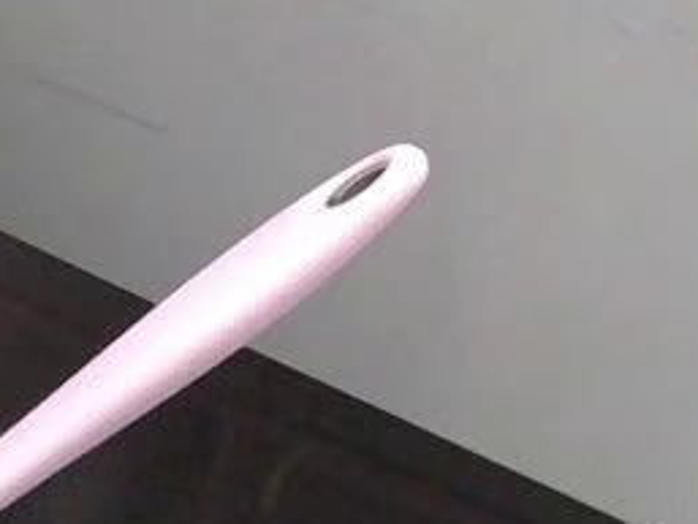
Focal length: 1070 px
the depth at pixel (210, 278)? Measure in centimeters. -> Around 16.3 centimeters
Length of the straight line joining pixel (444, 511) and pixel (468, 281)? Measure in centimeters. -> Around 36.5 centimeters
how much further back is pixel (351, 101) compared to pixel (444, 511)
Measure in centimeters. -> Around 31.8 centimeters
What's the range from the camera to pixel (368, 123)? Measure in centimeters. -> Around 71.7 centimeters
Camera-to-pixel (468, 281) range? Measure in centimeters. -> Around 74.9 centimeters
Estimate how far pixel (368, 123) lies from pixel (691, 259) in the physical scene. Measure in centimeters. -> Around 22.3 centimeters
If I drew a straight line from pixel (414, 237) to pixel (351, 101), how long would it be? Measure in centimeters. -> Around 10.3 centimeters
